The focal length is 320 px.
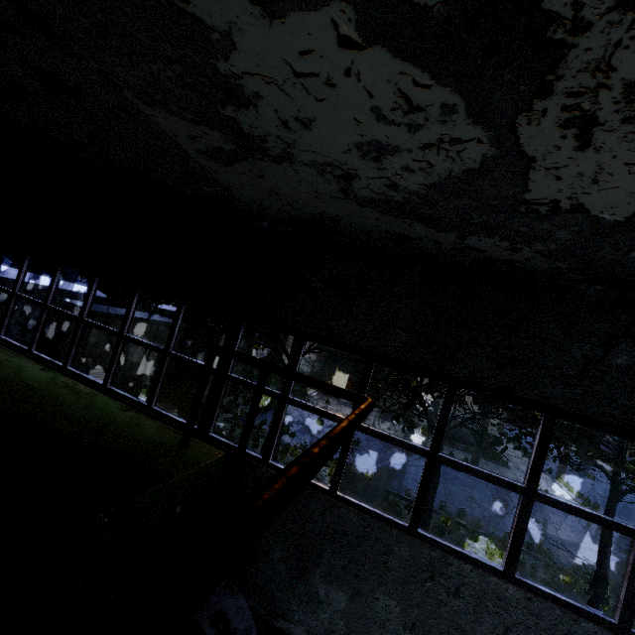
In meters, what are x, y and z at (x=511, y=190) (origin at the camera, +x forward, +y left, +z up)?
(2.91, -1.78, 1.16)

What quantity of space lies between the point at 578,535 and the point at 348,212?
707 inches

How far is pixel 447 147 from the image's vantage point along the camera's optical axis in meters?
2.58

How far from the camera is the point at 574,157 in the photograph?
229 cm

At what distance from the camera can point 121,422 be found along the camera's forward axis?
190 inches

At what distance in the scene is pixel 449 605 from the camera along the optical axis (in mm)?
4516

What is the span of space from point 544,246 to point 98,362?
15.8 meters

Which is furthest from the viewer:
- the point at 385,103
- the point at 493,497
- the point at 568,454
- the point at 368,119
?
the point at 493,497

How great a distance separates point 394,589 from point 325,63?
6433mm

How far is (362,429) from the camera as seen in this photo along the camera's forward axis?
5.21 meters

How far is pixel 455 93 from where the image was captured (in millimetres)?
2061

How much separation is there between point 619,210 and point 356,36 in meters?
2.63

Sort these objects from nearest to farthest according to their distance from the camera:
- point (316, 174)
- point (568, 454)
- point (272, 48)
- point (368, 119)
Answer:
point (272, 48) → point (368, 119) → point (316, 174) → point (568, 454)

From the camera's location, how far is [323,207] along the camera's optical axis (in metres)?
4.60

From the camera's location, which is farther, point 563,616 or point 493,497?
point 493,497

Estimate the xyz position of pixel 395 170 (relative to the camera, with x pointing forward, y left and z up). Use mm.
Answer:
(3121, -766, 1448)

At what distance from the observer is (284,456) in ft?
40.8

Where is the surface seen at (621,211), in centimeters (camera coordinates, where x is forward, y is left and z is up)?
(274, -262, 91)

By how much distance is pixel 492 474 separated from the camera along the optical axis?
4.59 meters

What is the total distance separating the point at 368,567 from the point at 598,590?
853 centimetres

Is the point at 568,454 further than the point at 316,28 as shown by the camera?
Yes

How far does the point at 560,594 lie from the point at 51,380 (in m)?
8.47

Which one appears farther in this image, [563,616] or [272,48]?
[563,616]
